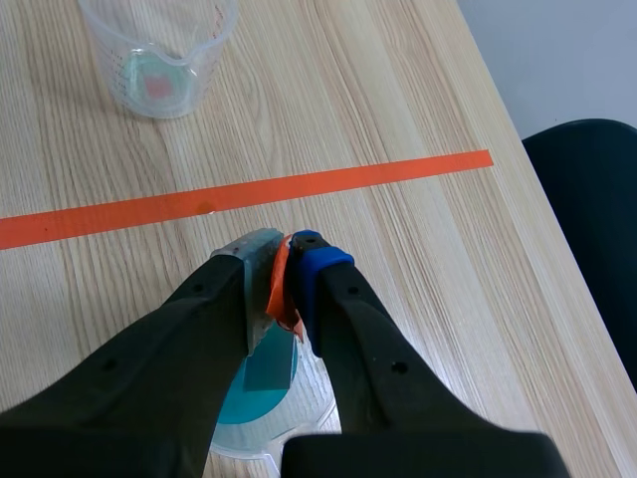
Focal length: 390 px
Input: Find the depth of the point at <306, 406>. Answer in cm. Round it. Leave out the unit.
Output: 28
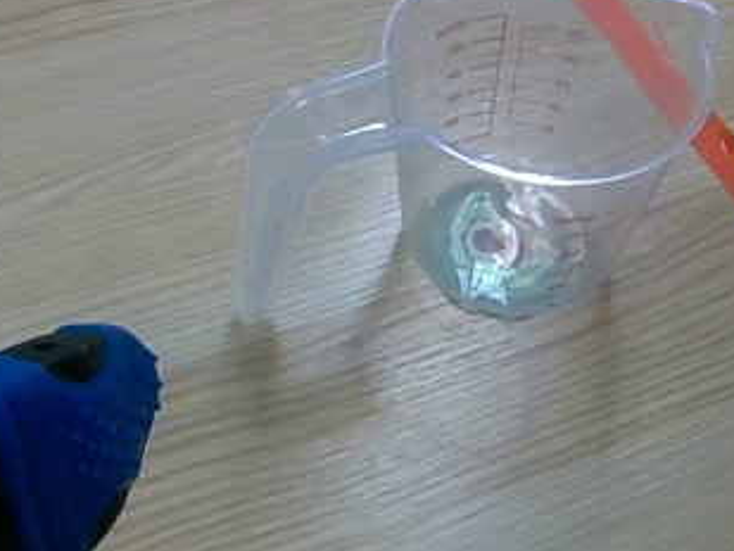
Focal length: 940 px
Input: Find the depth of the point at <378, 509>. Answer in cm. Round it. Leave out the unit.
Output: 27
